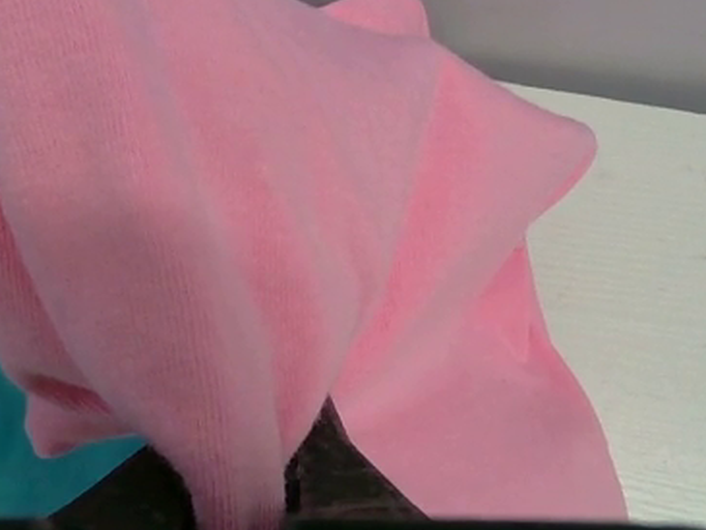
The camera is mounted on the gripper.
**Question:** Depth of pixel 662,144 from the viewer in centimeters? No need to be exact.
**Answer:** 37

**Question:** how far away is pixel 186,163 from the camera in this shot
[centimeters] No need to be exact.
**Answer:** 10

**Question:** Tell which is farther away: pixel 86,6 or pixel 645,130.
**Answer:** pixel 645,130

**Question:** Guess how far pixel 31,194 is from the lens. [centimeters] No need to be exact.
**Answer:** 9

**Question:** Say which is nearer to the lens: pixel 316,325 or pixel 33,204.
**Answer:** pixel 33,204

